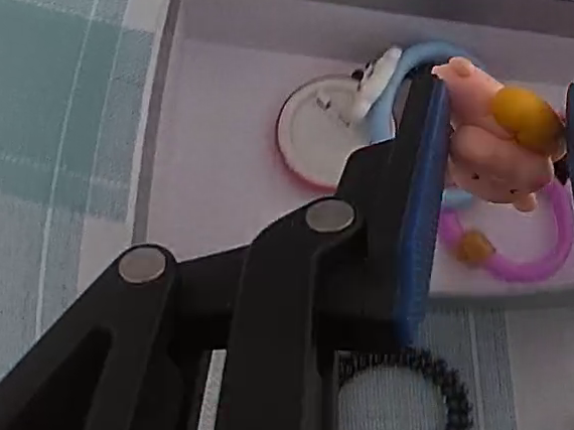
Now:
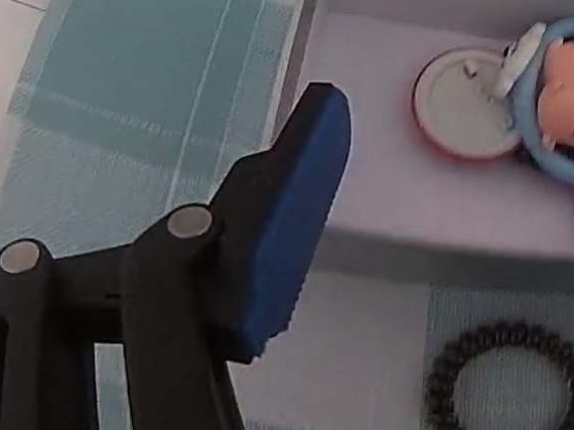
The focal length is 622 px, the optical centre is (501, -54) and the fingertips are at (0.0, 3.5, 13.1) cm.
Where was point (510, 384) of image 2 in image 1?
[388, 401]
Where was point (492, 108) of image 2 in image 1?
[350, 133]
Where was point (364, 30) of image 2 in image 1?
[222, 57]
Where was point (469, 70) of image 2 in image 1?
[323, 102]
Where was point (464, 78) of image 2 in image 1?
[320, 108]
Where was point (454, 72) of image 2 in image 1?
[311, 103]
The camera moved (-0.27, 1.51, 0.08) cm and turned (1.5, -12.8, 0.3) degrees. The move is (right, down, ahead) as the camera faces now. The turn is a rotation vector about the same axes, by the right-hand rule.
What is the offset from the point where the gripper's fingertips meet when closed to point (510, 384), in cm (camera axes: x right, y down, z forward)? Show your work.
Match in image 1: (388, 401)
Lens distortion: too large to triangulate
Depth by eye: about 15.5 cm
Right of the camera: about 0.3 cm
Down from the camera: about 13.3 cm
From the fingertips = (right, down, depth) - fingertips = (0.3, 13.3, 15.5) - (0.0, 3.5, 13.1) = (0.3, 9.8, 2.4) cm
Would the fingertips close on that exact spot? no
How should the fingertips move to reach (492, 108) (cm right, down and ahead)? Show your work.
Match in image 1: (350, 133)
Lens distortion: too large to triangulate
Depth by eye: about 20.1 cm
Right of the camera = (x - centre x) * depth / focal length = (492 - 501) * 20.1 / 622 = -0.3 cm
Down from the camera = (y - centre y) * depth / focal length = (108 - (-54)) * 20.1 / 622 = 5.2 cm
From the fingertips = (right, down, depth) - fingertips = (-0.3, 5.2, 20.1) - (0.0, 3.5, 13.1) = (-0.3, 1.7, 7.0) cm
Would the fingertips close on that exact spot? no
